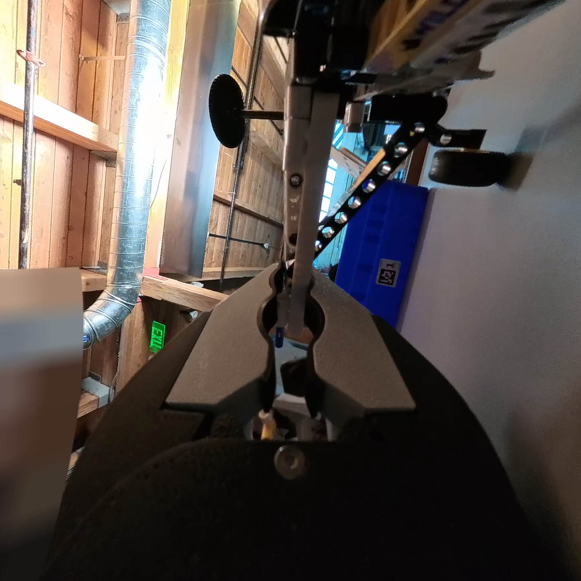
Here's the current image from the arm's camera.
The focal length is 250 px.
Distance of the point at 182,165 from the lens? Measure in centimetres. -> Around 252.9 centimetres.
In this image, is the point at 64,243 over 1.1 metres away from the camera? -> Yes
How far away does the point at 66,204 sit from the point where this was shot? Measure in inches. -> It's 89.6 inches away.
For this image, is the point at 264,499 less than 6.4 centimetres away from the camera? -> Yes
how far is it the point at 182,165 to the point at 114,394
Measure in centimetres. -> They're about 250.0 centimetres apart.
